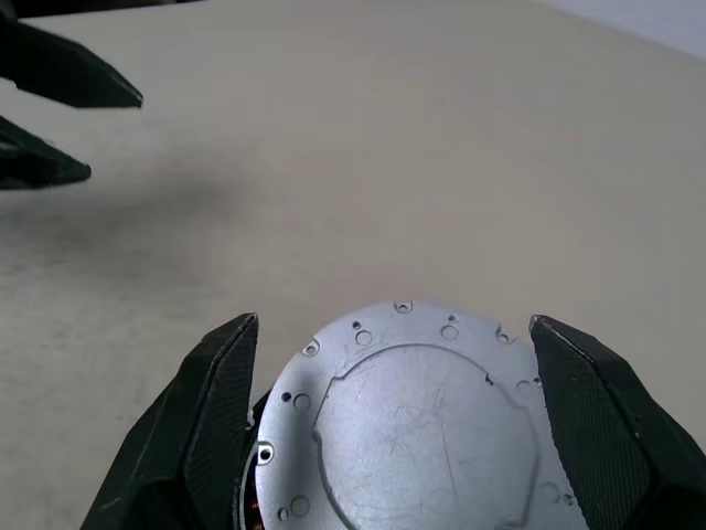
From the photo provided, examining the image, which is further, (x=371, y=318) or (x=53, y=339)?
(x=53, y=339)

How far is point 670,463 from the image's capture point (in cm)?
6.1

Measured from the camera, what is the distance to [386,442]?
3.72 inches

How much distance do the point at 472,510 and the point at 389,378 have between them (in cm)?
3.2

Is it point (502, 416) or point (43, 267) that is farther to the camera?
point (43, 267)

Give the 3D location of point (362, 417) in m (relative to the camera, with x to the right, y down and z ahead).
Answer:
(0.003, 0.034, 0.098)

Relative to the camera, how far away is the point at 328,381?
104mm

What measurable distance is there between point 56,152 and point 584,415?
205 millimetres

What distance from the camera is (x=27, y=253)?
0.216 m

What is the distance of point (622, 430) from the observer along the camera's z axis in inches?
2.63

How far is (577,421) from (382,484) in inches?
1.58

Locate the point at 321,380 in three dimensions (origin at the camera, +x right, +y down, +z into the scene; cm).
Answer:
(-0.6, 2.8, 10.4)

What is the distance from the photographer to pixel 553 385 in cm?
8.8

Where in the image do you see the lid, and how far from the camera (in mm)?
(410, 425), 96 mm

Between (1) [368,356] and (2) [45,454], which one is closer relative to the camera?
(1) [368,356]

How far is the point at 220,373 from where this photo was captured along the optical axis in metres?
0.078

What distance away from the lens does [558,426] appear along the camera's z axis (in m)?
0.086
